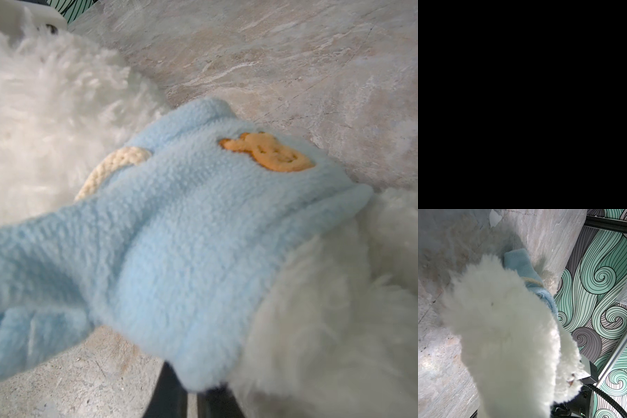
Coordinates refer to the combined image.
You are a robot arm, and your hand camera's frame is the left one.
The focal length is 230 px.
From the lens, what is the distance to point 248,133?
0.08 m

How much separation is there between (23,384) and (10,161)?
16.6 centimetres

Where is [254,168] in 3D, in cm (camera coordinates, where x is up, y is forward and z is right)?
(1.2, 7.3, 1.4)

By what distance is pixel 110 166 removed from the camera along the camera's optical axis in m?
0.07

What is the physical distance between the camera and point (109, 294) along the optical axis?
2.36 inches

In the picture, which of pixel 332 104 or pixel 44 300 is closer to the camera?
pixel 44 300

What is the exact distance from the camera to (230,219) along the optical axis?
6.2cm

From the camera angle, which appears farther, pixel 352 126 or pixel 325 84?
pixel 325 84

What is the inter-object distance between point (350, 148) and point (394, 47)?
12.9 centimetres

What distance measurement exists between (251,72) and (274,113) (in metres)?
0.07

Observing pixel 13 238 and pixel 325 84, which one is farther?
pixel 325 84

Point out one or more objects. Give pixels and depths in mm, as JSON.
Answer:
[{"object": "blue sweater", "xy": [172, 232], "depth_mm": 61}]

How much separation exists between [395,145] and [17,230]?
0.23 meters

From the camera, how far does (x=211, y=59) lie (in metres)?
0.31

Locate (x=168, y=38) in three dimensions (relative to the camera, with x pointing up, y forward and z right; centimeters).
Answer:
(25.6, 36.9, -6.5)

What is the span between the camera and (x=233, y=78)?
274mm

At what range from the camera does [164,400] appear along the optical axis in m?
0.06

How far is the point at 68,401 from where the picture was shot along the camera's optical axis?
0.15m
